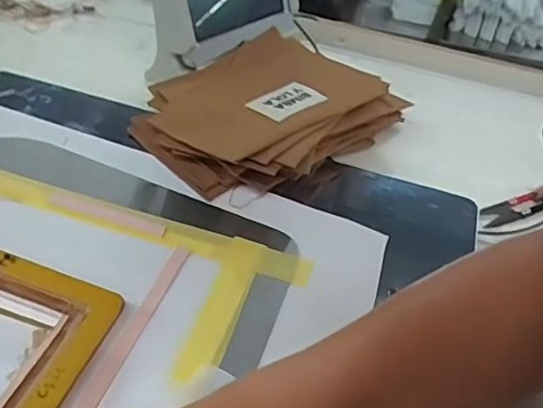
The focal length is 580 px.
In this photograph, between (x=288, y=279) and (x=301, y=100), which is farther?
(x=301, y=100)

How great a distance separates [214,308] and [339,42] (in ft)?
1.424

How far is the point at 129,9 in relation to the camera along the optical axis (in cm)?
70.6

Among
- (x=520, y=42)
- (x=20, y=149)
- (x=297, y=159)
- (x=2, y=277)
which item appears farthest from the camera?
(x=520, y=42)

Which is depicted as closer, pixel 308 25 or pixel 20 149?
pixel 20 149

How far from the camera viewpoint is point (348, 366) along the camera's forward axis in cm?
28.2

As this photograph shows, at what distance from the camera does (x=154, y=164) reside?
18.42 inches

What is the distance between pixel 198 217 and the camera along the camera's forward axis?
44.5 centimetres

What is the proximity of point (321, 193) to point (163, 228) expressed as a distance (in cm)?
15.5

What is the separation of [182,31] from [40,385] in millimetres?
343

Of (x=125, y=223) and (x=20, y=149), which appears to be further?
(x=20, y=149)

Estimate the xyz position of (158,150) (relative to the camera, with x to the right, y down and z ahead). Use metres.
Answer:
(-0.092, -0.043, 0.471)

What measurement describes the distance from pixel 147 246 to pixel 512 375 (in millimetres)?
242

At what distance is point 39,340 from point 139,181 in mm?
152

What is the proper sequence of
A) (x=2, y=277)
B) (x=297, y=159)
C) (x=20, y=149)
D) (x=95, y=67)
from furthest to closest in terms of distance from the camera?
(x=95, y=67) → (x=20, y=149) → (x=297, y=159) → (x=2, y=277)

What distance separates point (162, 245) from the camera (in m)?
0.404

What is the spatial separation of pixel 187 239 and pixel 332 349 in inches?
6.19

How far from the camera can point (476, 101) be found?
64.7 cm

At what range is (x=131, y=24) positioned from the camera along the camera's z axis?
680mm

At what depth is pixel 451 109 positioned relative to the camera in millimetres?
651

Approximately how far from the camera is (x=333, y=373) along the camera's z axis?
0.917 feet

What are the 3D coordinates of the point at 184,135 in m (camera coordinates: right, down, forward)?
(-0.069, -0.054, 0.458)

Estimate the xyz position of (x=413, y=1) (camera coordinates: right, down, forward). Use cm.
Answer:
(39.6, -56.4, 159.2)
